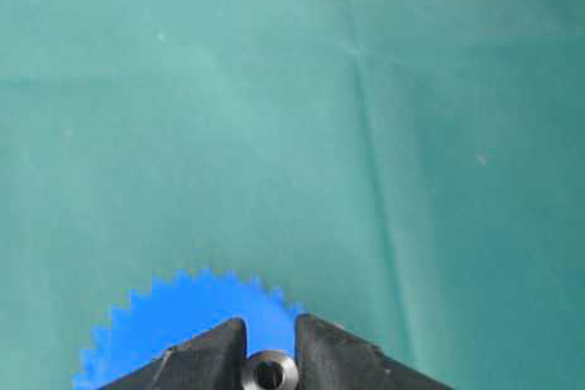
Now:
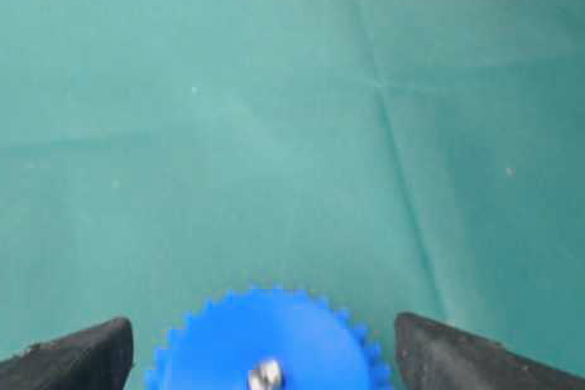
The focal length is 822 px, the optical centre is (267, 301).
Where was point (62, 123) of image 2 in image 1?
[14, 59]
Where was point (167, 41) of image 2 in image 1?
out of view
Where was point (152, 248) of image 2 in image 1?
[103, 209]
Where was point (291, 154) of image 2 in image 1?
[258, 120]
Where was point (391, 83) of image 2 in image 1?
[369, 52]
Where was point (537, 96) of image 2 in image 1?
[518, 82]
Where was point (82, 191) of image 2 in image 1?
[32, 138]
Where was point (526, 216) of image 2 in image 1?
[493, 212]
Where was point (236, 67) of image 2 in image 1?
[207, 15]
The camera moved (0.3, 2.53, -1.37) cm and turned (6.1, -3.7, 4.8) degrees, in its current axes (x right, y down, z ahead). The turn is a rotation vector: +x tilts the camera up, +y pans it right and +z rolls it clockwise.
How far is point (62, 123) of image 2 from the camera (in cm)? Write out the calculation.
Same point in image 1: (14, 59)
Lens distortion: small
Without the rotation = (14, 59) rotated by (-6.1, 3.7, -4.8) degrees = (61, 174)
Parallax in y = 174 − 123 = 51 px
Pixels from centre = 174 − 301 = -127 px
Depth = (focal length × move down − pixels from centre × move ahead) / parallax = (822 × 2.53 − (-127) × (-1.37)) / 51 = (2079.66 − 173.99) / 51 = 1905.67 / 51 = 37.4 cm
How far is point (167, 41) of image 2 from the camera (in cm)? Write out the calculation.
Same point in image 1: out of view, so can't triangulate
Estimated depth ≈ 39.3 cm
